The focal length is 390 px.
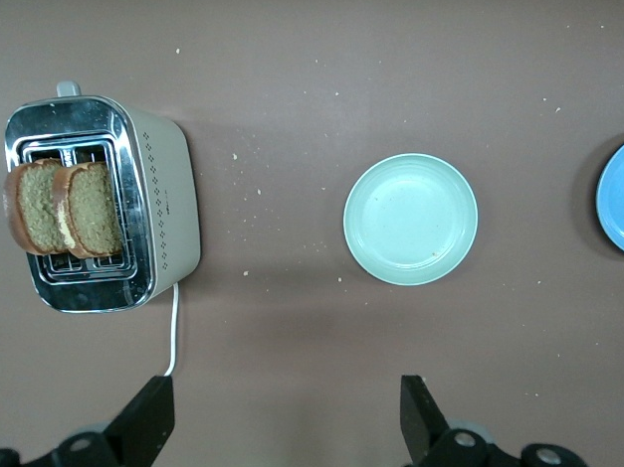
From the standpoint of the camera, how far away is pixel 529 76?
55.4 centimetres

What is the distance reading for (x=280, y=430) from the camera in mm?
658

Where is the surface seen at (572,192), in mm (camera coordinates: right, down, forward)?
(392, -62, 574)

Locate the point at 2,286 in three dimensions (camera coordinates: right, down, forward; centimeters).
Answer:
(-52.5, 9.1, 64.9)

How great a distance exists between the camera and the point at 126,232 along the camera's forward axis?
1.433 ft

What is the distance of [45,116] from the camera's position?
0.421 metres

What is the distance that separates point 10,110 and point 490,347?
849 millimetres

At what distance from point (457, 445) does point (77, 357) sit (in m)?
0.731

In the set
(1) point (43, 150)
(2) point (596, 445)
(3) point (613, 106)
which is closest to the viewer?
(1) point (43, 150)

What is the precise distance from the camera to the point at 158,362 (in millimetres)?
651

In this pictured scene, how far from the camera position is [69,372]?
26.16 inches

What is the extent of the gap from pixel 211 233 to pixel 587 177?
1.898ft

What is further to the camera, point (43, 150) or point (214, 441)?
point (214, 441)

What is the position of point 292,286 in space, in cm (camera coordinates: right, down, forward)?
(-3.2, 8.6, 61.9)

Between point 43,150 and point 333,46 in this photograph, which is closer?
point 43,150

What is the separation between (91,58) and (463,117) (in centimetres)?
56.7

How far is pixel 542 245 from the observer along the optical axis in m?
0.588

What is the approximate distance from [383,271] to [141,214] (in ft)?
1.151

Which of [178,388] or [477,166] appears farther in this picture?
[178,388]

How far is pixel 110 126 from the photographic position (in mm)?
420

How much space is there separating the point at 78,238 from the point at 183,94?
0.943 ft

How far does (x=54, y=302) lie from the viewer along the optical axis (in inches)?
17.81

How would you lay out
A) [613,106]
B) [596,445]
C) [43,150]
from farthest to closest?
[596,445], [613,106], [43,150]
